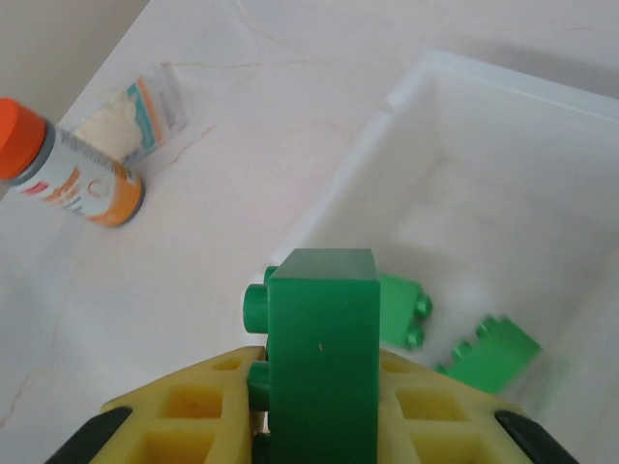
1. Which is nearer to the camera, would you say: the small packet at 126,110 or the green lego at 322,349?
the green lego
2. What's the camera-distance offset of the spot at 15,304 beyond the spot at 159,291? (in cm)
approx. 5.5 centimetres
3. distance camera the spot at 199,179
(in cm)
approx. 30.4 centimetres
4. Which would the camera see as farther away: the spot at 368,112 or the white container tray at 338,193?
the spot at 368,112
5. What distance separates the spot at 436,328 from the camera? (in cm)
approx. 20.1 centimetres
